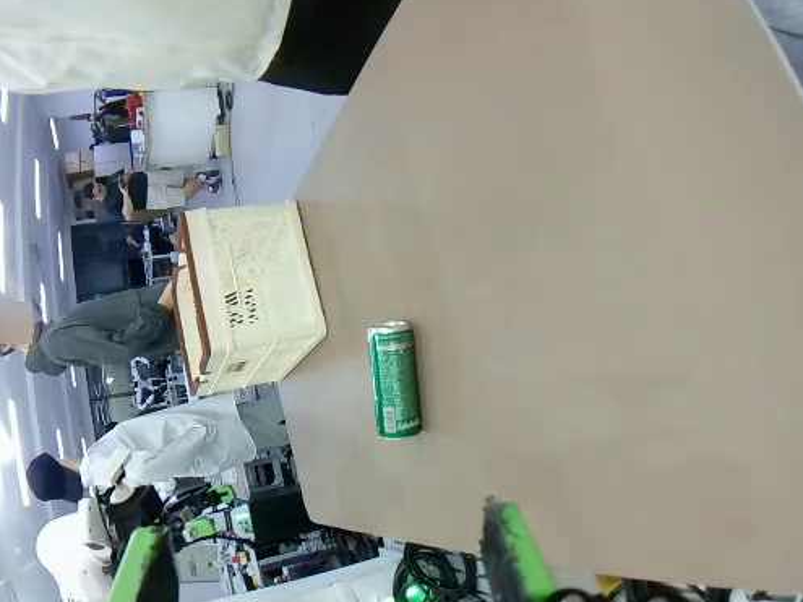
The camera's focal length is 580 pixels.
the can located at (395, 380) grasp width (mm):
56
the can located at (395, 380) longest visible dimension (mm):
139
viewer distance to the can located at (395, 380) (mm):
674
